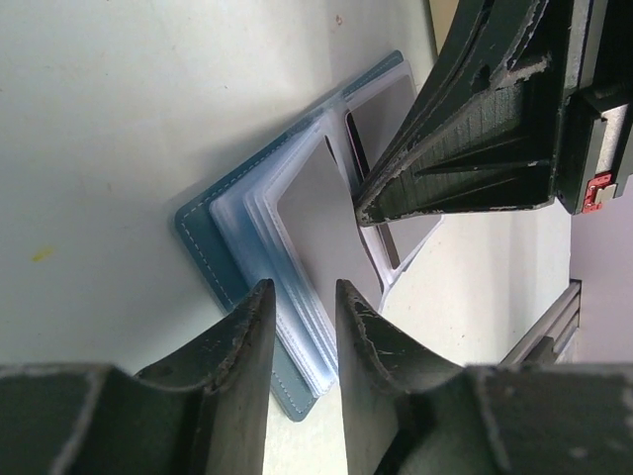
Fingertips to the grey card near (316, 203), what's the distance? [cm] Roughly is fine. That's about 3 centimeters.
